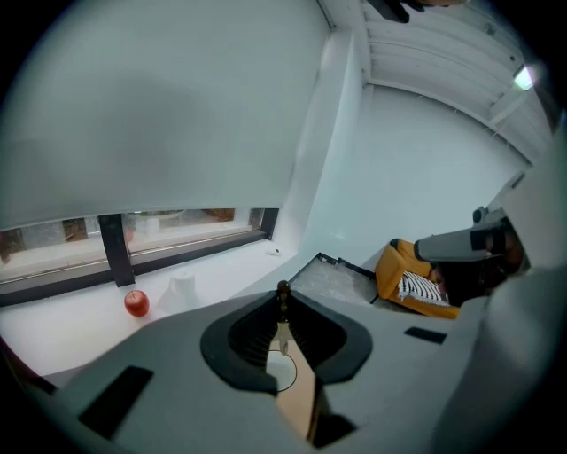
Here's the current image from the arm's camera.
- Looking at this photo, what's the depth of the spoon at (281,290) in inches? A rough figure will do.
- Approximately 4 in.
- Let me know the depth of the point at (350,182). (in inches) A rough figure will do.
- Approximately 62 in.
- How far back from the lens is the point at (241,152) in inches? A rough figure will do.
- Approximately 20 in.
- How far away does the point at (258,211) sit from the point where this was shot in inches? A rough figure will do.
- Approximately 42 in.
- I'm checking: the point at (355,300) further than 20 in from the camera?
- Yes.
- Which is closer to the camera if you compare the point at (397,170) and the point at (188,307)?
- The point at (188,307).
- What's the spatial distance between the spoon at (281,290) and the point at (241,152) in inches? A rough figure will do.
- Approximately 22 in.
- Give me the range from the camera to the point at (202,154). (in inches) A rough figure will do.
- Approximately 15 in.
